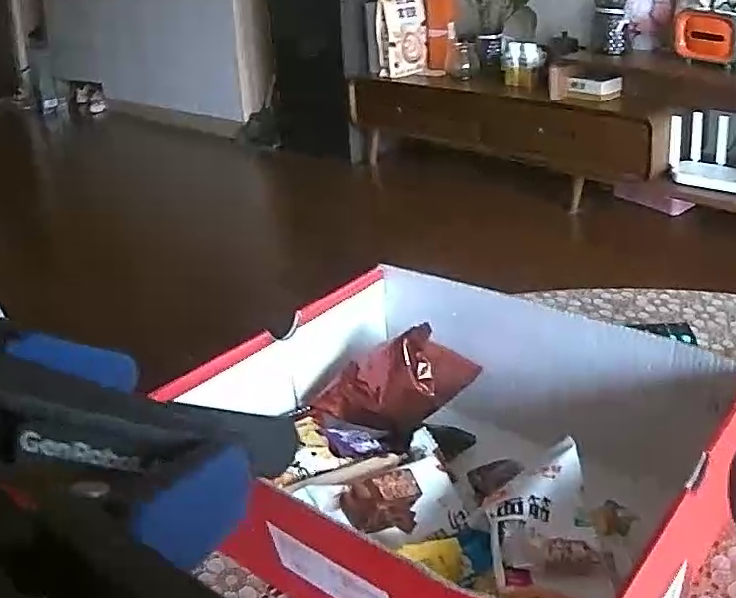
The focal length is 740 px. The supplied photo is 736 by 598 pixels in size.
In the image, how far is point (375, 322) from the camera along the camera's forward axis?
553mm

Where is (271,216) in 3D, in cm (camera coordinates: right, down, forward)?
(-32.1, -26.8, 242.6)

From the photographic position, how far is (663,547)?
0.284 metres

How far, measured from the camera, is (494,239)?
2.067 meters

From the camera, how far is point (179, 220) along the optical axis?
2.522 m

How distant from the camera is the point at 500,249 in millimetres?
2012

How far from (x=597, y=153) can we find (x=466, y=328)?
5.326 ft

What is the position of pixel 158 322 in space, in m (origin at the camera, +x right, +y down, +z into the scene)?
(-0.548, 0.064, 1.890)

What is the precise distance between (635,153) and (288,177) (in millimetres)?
1340

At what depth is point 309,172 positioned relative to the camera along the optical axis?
2.759 m

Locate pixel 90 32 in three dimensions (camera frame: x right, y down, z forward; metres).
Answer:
(-1.767, -1.600, 4.162)

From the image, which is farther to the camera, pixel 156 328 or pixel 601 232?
pixel 601 232

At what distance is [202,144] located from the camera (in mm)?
3332

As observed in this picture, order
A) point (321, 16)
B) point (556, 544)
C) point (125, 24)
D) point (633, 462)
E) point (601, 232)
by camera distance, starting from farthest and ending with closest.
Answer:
point (125, 24)
point (321, 16)
point (601, 232)
point (633, 462)
point (556, 544)

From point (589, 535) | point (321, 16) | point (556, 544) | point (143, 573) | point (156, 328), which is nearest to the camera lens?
point (143, 573)

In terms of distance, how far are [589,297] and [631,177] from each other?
4.489ft

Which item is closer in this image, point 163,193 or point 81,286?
point 81,286

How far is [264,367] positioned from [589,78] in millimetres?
1770

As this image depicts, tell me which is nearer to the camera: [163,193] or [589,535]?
[589,535]

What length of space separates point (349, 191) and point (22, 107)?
135.99 inches

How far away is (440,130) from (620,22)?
0.707 meters

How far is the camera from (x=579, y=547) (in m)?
0.329

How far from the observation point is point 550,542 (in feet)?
1.084
